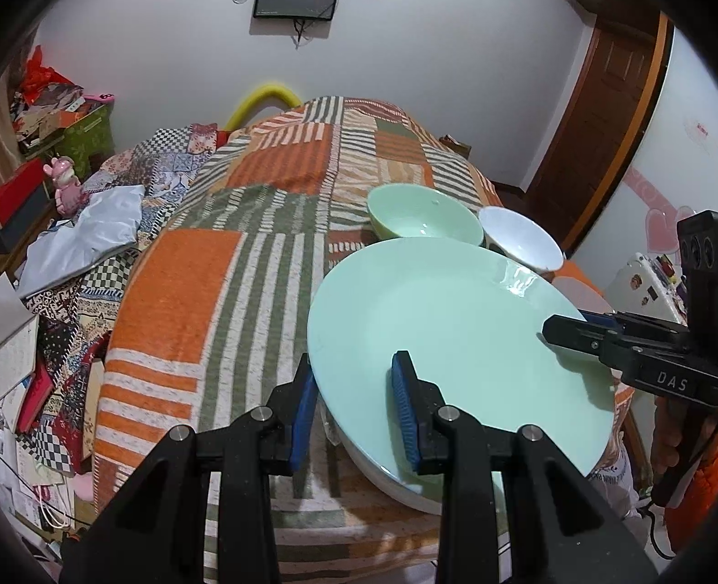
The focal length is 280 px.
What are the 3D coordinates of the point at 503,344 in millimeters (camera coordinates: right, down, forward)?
(86, 31, 150)

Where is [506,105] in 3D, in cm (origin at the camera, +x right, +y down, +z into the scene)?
(106.5, -133.8, 148.5)

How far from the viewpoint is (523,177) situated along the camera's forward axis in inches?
81.50

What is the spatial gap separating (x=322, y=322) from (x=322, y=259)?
18.7 centimetres

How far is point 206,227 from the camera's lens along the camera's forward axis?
31.7 centimetres

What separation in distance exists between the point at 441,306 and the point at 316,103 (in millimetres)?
749

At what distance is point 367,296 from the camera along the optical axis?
0.489ft

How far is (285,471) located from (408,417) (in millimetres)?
41

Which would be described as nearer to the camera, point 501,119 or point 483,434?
point 483,434

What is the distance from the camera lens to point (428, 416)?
77 millimetres

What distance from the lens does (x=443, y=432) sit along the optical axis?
0.07 metres

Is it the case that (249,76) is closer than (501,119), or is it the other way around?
(249,76)

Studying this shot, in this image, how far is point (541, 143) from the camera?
1775mm

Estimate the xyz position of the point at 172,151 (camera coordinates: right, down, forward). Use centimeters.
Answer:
(-63.4, -47.8, 71.0)

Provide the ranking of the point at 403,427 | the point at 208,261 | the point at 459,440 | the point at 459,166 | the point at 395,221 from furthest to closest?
the point at 459,166, the point at 395,221, the point at 208,261, the point at 403,427, the point at 459,440

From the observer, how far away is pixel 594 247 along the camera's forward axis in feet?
3.45

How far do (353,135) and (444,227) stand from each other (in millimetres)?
352

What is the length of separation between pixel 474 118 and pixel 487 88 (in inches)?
9.95

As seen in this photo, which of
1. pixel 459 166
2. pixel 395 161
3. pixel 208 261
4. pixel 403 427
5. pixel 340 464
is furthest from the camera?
pixel 459 166

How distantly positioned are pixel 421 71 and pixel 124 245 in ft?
5.58

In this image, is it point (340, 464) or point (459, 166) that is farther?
point (459, 166)

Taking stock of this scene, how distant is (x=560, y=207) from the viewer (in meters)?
1.73

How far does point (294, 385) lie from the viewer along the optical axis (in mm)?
95
